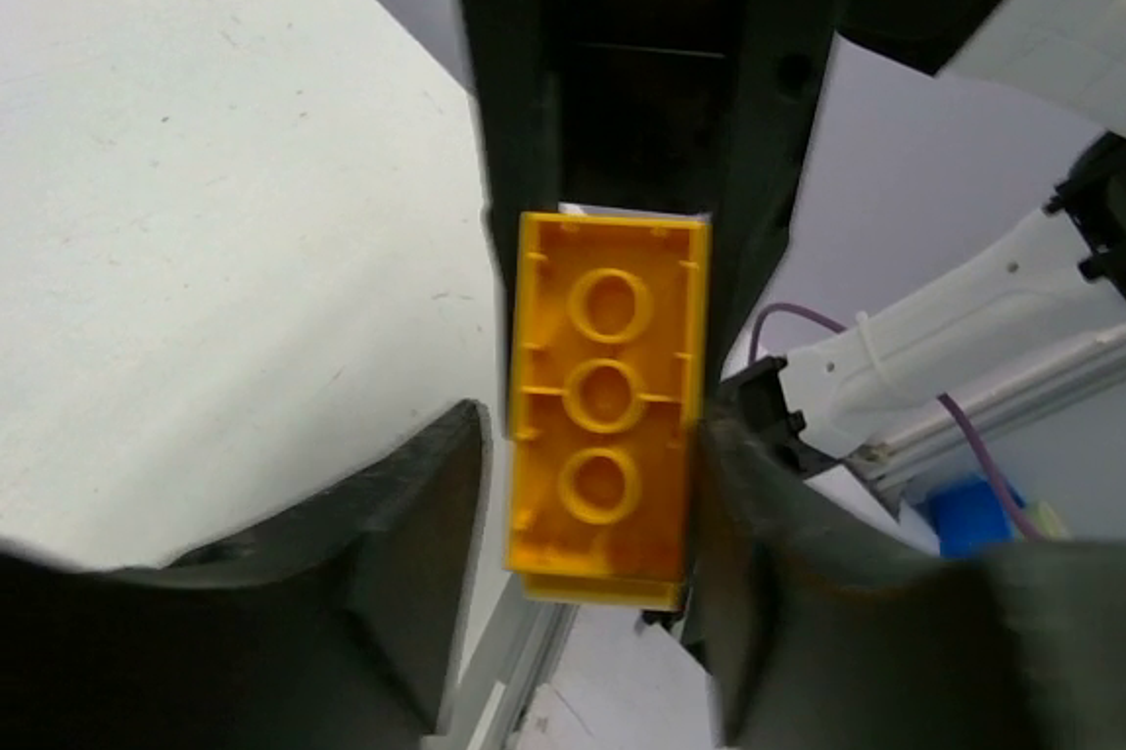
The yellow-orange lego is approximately three centimetres in width.
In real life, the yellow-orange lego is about seven centimetres long.
